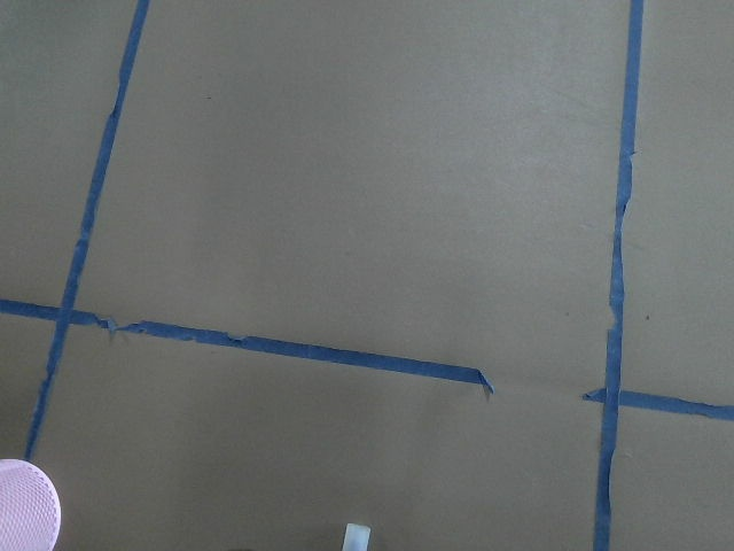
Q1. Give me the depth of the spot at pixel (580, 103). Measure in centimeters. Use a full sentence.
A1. The camera is separated from the spot at pixel (580, 103) by 40.2 centimeters.

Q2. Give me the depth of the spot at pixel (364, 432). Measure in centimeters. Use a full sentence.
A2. The camera sees the spot at pixel (364, 432) at a depth of 36.3 centimeters.

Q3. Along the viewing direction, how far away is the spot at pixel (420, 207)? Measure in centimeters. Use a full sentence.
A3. The z-distance from the camera to the spot at pixel (420, 207) is 39.3 centimeters.

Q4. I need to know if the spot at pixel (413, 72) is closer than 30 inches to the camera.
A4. Yes

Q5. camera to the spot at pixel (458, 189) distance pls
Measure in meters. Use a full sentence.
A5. From where the picture was taken, the spot at pixel (458, 189) is about 0.394 meters away.

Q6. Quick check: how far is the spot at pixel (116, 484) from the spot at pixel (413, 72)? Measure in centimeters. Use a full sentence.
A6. The real-world distance between the spot at pixel (116, 484) and the spot at pixel (413, 72) is approximately 37.1 centimeters.

